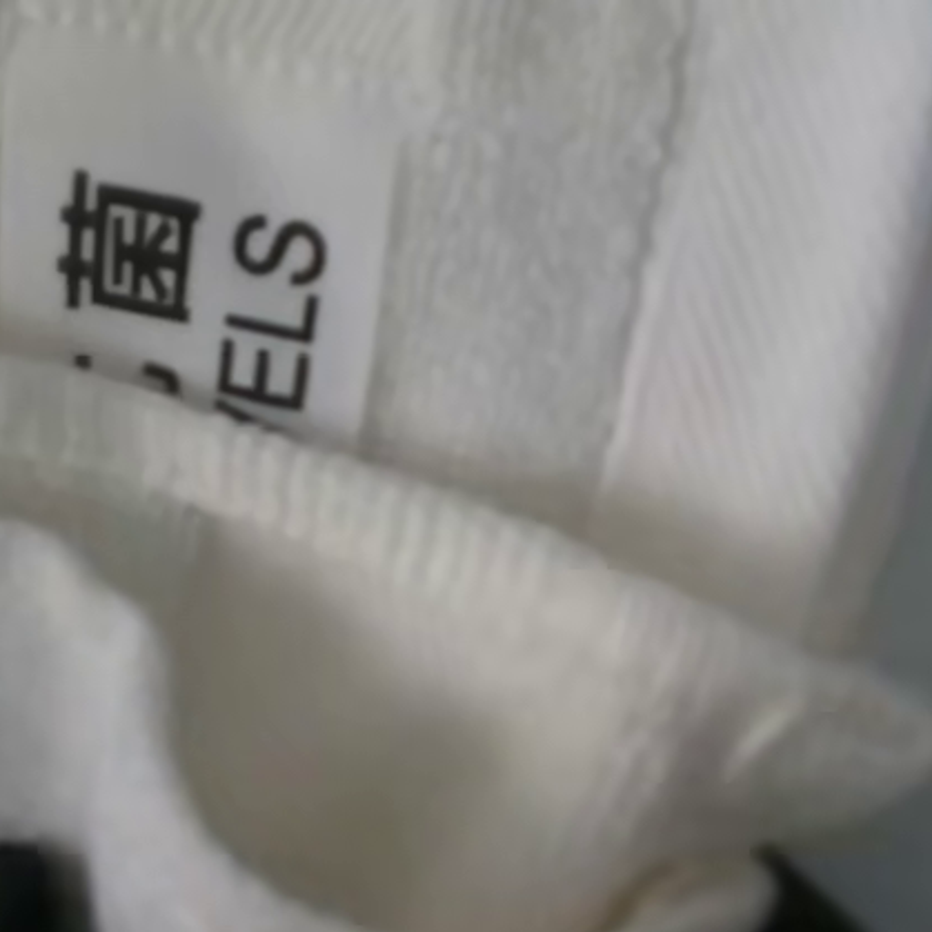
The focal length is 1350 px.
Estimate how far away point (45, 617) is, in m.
0.10
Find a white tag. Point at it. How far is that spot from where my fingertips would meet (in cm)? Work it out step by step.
Where the fingertips would meet: at (355, 874), depth ≈ 12.0 cm
White tag: at (201, 254), depth ≈ 10.5 cm
Forward = object depth - fingertip depth = 10.5 - 12.0 = -1.5 cm
Right of the fingertips ≈ -1.2 cm
Down from the fingertips ≈ -5.2 cm
Total distance = √(forward² + right² + down²) = √((-1.5)² + (-1.2)² + (-5.2)²) = 5.5 cm
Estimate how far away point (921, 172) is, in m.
0.10
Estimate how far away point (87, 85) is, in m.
0.10
